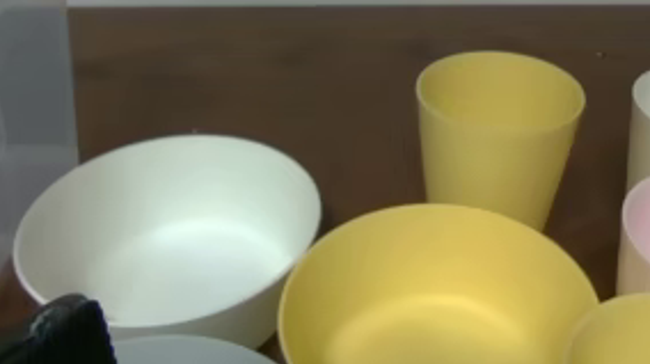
Between pixel (58, 99) and pixel (442, 17), the one closer to the camera is pixel (58, 99).
The range from the camera to pixel (557, 314) is 29.8 cm.
The camera's distance to pixel (593, 317) comes out to 22.4 cm.
Depth comparison of pixel (589, 95) and pixel (465, 188): the farther is pixel (589, 95).
Measured from the camera, pixel (262, 17) is 60.2 cm away.
